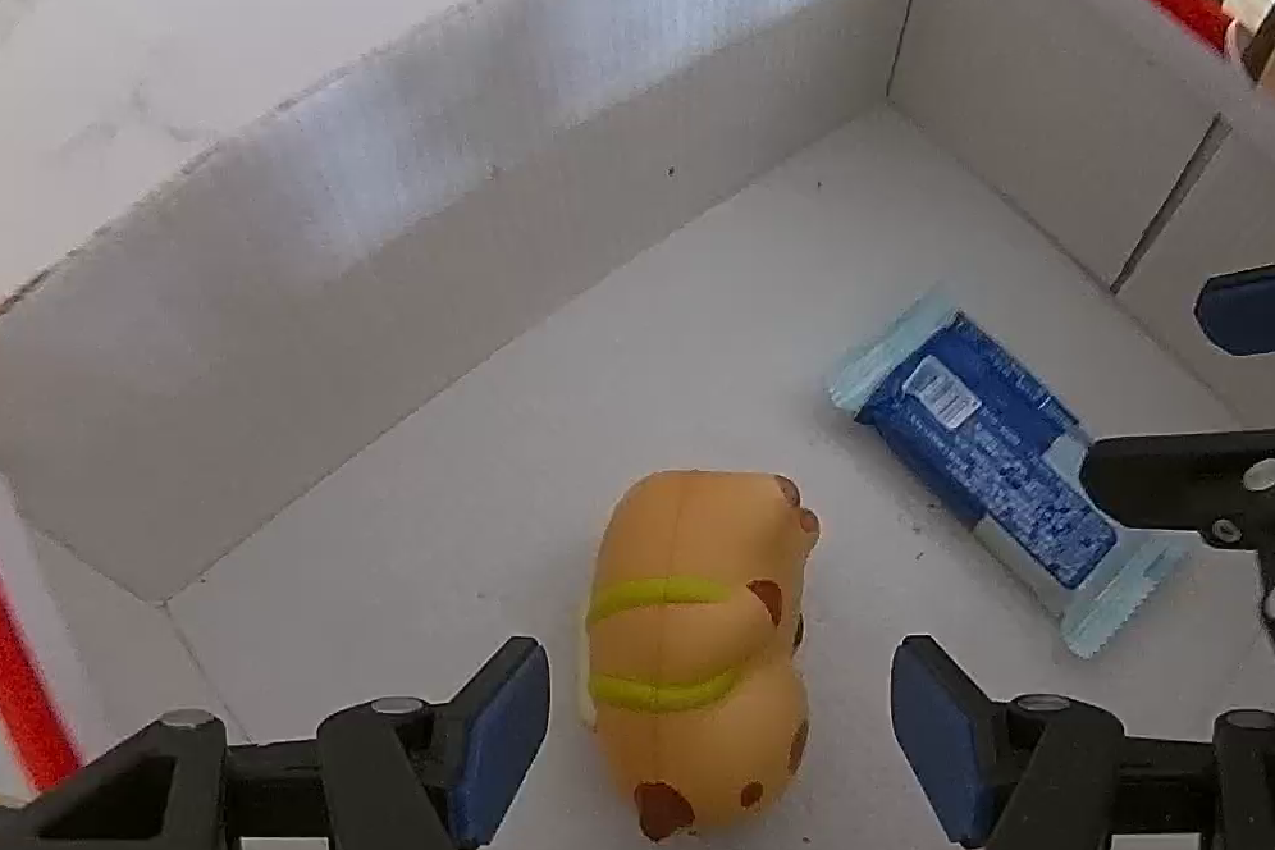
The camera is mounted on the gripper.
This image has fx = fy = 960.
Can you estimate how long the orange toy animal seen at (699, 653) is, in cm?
7.4 cm.
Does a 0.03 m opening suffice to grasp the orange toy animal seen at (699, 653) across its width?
No.
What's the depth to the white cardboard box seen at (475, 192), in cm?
20.4 cm.
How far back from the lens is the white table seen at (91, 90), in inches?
11.8 in.
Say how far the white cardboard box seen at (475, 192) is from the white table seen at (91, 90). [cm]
23.1 cm.
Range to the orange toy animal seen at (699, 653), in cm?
17.7 cm.
